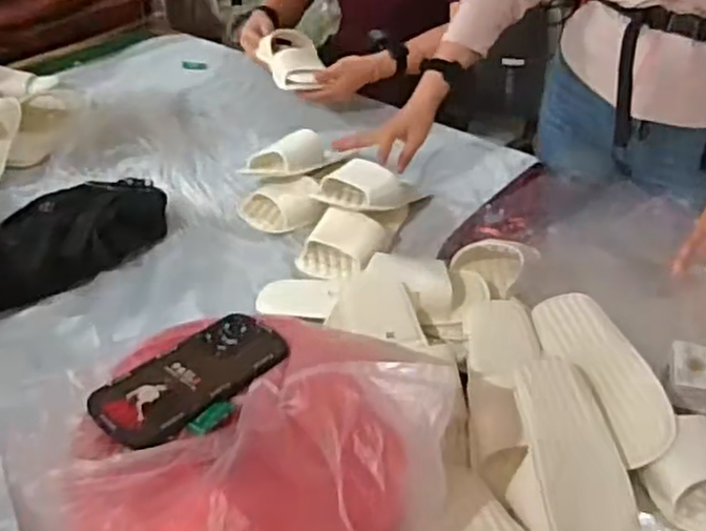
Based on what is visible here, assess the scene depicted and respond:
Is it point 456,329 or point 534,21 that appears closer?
point 456,329

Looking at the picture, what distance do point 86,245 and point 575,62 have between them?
799mm

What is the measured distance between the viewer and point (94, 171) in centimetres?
115.7

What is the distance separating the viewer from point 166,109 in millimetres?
1403

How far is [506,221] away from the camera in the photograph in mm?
1114

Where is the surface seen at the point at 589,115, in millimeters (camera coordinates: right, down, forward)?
(406, -256, 1195)

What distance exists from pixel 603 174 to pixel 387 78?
456 mm

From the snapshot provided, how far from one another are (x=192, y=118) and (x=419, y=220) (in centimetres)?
52.4

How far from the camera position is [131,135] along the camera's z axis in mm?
1299

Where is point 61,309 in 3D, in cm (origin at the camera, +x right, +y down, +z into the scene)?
(-34.7, 5.2, 90.5)

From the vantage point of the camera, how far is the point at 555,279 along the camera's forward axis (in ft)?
2.982

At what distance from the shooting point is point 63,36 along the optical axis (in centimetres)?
157.1

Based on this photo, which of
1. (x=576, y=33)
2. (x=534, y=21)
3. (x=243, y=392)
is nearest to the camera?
(x=243, y=392)

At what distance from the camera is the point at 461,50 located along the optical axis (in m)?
1.102

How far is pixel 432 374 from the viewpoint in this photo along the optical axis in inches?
23.06

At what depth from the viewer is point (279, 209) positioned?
1.073 metres

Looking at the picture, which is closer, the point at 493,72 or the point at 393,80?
the point at 393,80

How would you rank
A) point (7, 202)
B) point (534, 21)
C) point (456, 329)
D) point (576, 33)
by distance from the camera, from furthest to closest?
point (534, 21) > point (576, 33) > point (7, 202) > point (456, 329)

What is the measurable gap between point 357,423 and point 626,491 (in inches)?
10.42

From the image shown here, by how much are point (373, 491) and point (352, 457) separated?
0.029 metres

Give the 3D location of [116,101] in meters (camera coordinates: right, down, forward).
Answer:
(-0.443, -0.311, 1.402)

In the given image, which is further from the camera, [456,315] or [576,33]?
[576,33]

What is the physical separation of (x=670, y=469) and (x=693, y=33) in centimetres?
68.8
